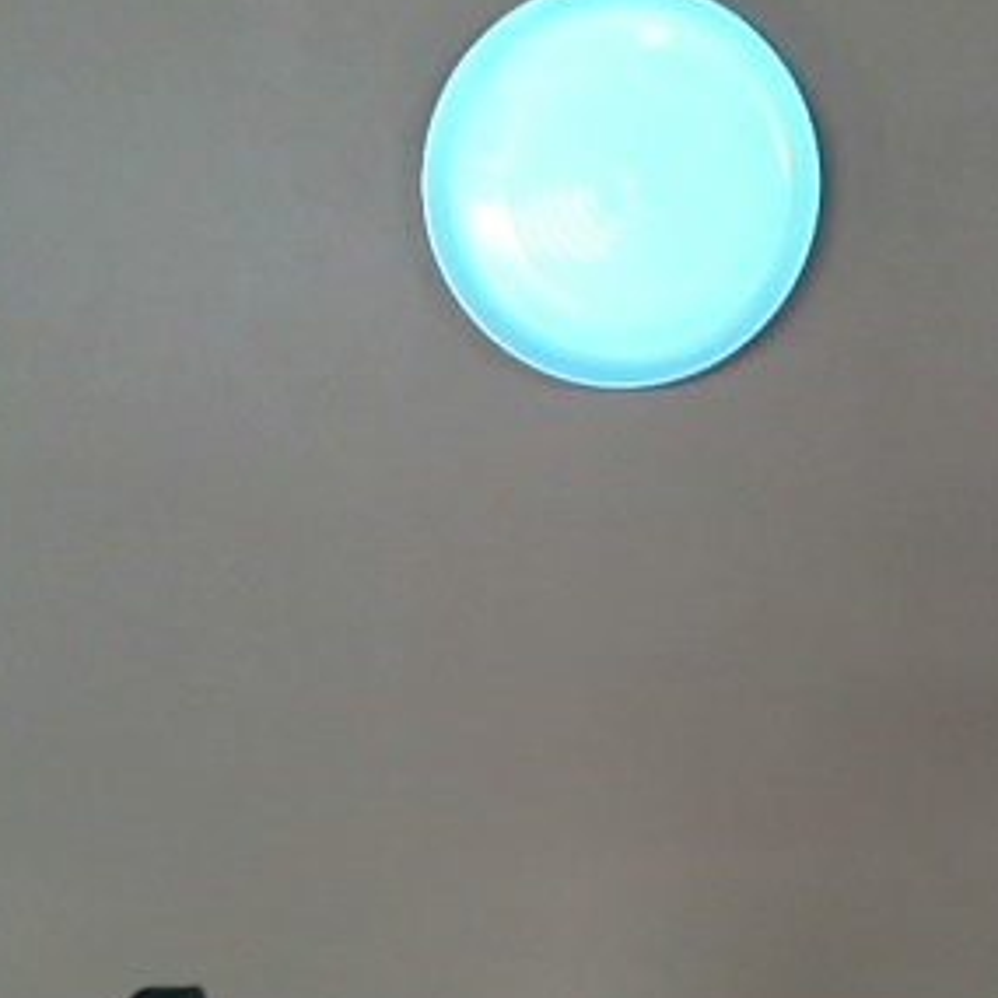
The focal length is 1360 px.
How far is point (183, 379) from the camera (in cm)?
67.1
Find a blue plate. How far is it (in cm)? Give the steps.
Location: (625, 173)
Endpoints: (421, 183), (817, 183)
Size in the image = 817 - 421 = 396 px
True size ≈ 18.5 cm
Depth = focal length × true size / size in the image = 1360 × 18.5 / 396 = 63.5 cm
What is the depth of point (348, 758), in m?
0.70
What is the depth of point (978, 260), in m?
0.65
